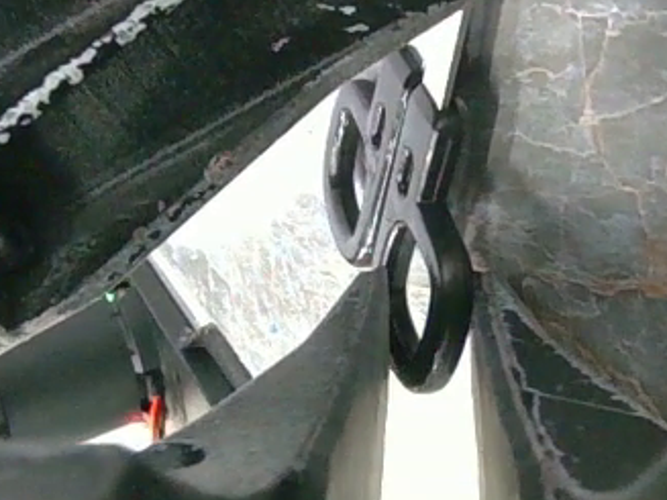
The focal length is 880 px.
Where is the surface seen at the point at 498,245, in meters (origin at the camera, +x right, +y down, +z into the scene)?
(0.028, -0.001, 0.146)

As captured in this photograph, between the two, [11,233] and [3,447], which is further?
[11,233]

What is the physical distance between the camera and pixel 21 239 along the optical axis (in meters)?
0.115

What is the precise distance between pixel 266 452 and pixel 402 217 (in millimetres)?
80

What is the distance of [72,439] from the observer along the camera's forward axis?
1.177 ft

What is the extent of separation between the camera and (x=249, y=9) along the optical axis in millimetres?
108

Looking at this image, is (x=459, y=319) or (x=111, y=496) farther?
(x=459, y=319)

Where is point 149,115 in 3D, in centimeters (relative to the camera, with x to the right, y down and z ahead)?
(-2.3, -1.7, 11.3)

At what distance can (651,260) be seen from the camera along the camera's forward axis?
114 mm

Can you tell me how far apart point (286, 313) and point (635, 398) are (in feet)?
0.447

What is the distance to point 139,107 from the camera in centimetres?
11.2

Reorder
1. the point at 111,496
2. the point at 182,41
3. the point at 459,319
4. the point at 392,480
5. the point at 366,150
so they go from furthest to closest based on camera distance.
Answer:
1. the point at 392,480
2. the point at 366,150
3. the point at 459,319
4. the point at 182,41
5. the point at 111,496

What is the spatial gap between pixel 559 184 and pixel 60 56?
0.070 meters

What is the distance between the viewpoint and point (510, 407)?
0.088 metres

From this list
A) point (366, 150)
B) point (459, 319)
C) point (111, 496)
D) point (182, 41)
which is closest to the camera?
point (111, 496)

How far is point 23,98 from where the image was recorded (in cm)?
10.1

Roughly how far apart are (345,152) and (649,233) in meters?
0.080

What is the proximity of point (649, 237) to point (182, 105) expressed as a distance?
6.3 cm

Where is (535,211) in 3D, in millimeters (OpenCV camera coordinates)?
(31, -6, 134)

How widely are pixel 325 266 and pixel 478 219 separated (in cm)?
7.2

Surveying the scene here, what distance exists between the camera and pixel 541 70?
123 millimetres

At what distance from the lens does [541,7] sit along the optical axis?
119 millimetres

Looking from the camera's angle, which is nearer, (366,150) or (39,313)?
(39,313)
